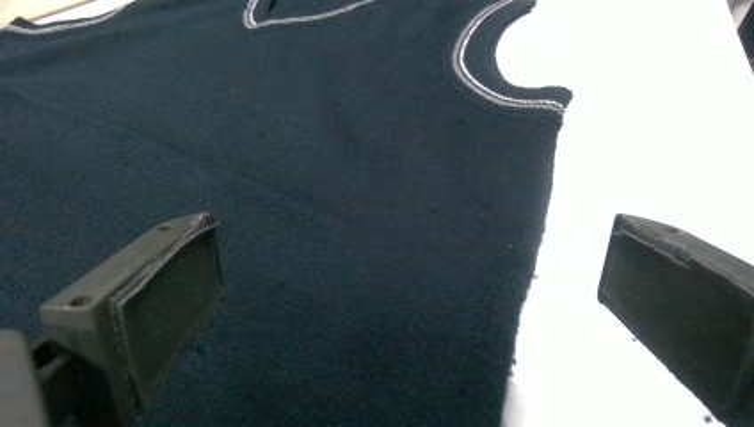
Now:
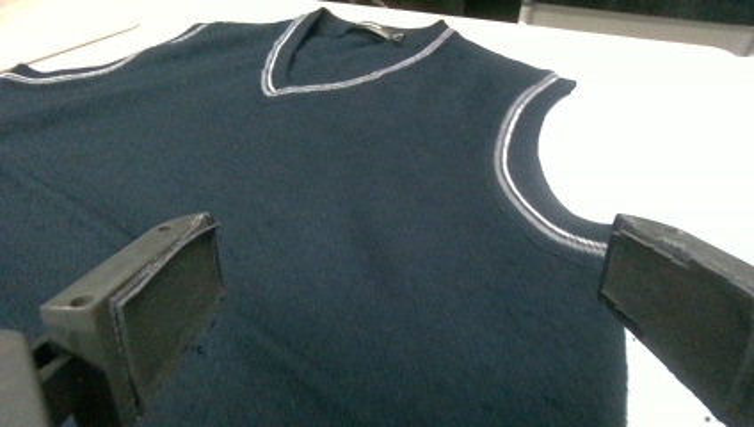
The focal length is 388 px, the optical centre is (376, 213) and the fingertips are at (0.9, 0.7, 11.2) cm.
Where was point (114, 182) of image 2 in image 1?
[114, 97]
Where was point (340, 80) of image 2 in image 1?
[316, 13]
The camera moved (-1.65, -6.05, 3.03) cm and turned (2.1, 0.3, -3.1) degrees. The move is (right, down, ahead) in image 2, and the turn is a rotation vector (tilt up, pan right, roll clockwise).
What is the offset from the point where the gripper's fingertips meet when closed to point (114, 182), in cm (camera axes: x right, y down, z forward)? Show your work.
In image 1: (114, 97)
Lens distortion: small
Without the rotation = (114, 97) rotated by (-2.1, -0.3, 3.1) degrees = (120, 98)
Shift in y = 98 − 182 = -84 px
Pixels from centre = 98 − 213 = -115 px
Depth = (focal length × move down − pixels from centre × move ahead) ÷ shift = (388 × (-6.05) − (-115) × 3.03) ÷ (-84) = (-2347.4 − (-348.45)) ÷ (-84) = -1998.95 ÷ (-84) = 23.8 cm
Right of the camera = (x − centre x) × depth ÷ focal length = (114 − 376) × 23.8 ÷ 388 = -16.1 cm
Down from the camera = (y − centre y) × depth ÷ focal length = (182 − 213) × 23.8 ÷ 388 = -1.9 cm
From the fingertips = (right, down, depth) − fingertips = (-16.1, -1.9, 23.8) − (0.9, 0.7, 11.2) = (-17.0, -2.6, 12.6) cm
Between the fingers? no
